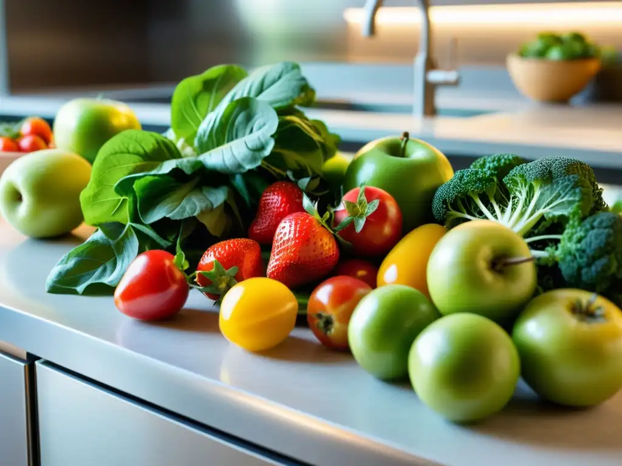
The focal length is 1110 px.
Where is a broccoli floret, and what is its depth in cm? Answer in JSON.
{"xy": [518, 195], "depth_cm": 73.3}
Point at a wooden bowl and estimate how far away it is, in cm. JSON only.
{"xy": [551, 77], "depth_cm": 198.5}
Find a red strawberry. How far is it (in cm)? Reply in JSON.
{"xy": [302, 250], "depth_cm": 74.8}
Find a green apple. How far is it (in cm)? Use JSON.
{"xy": [402, 174], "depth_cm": 82.1}
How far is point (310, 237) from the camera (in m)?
0.748
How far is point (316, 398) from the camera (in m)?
0.657
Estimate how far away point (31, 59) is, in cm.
255.2
